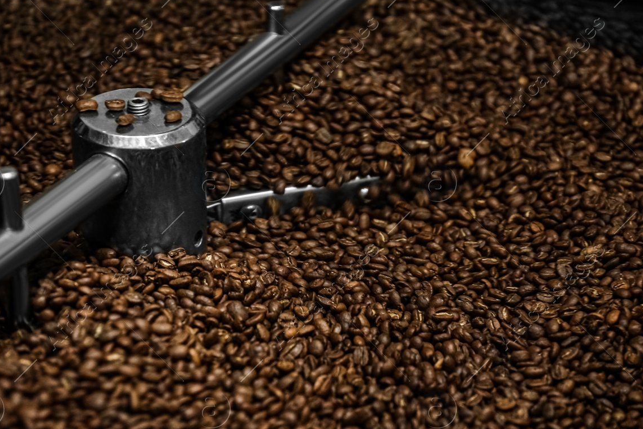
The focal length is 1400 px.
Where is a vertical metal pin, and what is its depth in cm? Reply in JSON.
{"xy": [12, 224], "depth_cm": 76.4}
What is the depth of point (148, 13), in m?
1.109
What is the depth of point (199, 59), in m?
1.028
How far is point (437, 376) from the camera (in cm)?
80.0
